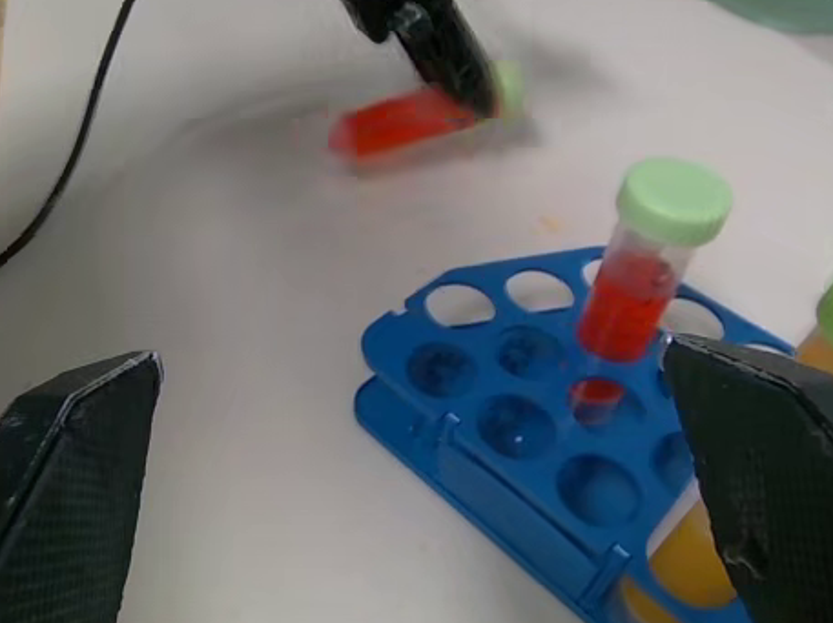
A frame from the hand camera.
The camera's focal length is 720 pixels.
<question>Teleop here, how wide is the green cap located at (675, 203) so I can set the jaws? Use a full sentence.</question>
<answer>The breadth of the green cap located at (675, 203) is about 0.033 metres.</answer>
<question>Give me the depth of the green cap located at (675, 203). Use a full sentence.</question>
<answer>Seen from the camera, the green cap located at (675, 203) lies at a depth of 0.223 metres.</answer>
